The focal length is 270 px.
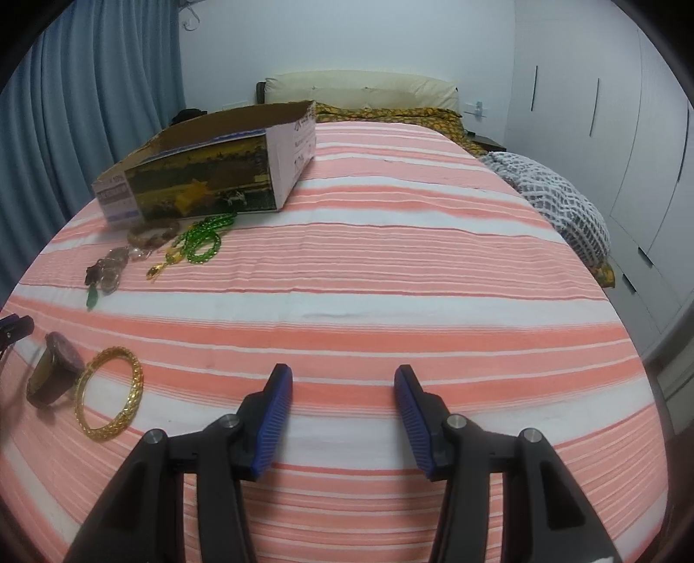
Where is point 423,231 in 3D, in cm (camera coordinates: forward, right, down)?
(21.8, 7.1, -5.8)

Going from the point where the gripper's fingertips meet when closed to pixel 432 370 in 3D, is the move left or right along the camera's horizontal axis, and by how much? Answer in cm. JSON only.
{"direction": "right", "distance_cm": 4.6}

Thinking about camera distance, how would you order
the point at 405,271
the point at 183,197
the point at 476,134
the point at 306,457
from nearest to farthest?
the point at 306,457 → the point at 405,271 → the point at 183,197 → the point at 476,134

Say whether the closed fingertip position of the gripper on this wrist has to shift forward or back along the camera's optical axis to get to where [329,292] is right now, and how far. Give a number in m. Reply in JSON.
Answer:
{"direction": "forward", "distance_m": 0.042}

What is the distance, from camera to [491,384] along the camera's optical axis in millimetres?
121

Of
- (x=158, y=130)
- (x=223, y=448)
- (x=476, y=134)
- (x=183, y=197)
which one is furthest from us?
(x=476, y=134)

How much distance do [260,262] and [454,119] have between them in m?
2.351

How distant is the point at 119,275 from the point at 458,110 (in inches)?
102.85

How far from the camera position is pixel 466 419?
0.075 m

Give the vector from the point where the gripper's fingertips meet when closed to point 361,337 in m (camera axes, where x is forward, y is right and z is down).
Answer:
(0.018, 0.010, -0.015)

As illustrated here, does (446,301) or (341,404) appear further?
(446,301)

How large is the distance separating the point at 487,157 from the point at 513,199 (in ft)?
2.499

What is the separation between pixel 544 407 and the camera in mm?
107

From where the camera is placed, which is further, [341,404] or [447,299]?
[447,299]

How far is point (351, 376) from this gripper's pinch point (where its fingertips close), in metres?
0.004

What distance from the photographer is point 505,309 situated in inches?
6.17

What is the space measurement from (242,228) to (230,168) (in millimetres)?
61

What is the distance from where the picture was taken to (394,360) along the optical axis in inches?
5.35

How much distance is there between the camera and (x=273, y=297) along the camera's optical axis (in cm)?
16.9

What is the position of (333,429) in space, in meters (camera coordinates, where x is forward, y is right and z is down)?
(0.111, -0.004, 0.060)

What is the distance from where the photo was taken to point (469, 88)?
1.670 metres

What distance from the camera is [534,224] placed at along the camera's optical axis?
23.4cm

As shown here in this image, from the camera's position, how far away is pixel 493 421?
0.353 ft

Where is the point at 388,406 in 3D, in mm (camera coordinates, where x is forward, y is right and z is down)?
(119, 22, 51)

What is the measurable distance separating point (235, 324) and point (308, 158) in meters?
0.241

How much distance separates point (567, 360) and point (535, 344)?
0.094ft

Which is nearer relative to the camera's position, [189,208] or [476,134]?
[189,208]
